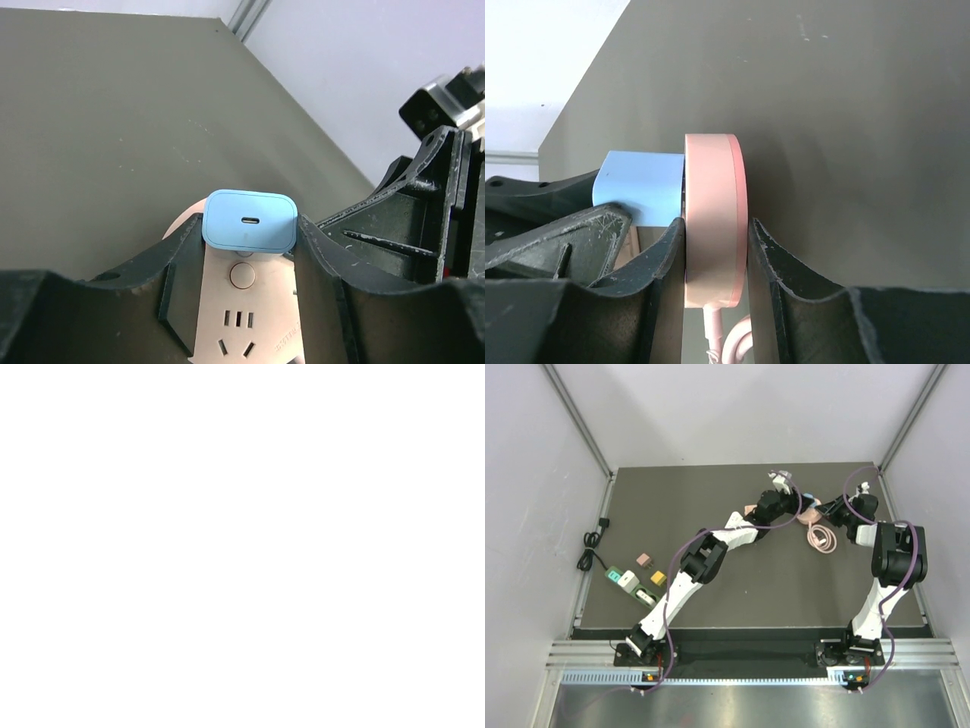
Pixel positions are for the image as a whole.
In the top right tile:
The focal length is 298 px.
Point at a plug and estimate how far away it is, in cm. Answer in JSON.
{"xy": [640, 193], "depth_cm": 14.7}
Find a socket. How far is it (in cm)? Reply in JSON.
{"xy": [713, 220], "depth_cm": 13.5}
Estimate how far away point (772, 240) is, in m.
0.110
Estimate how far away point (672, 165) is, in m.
0.163
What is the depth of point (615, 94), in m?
0.400
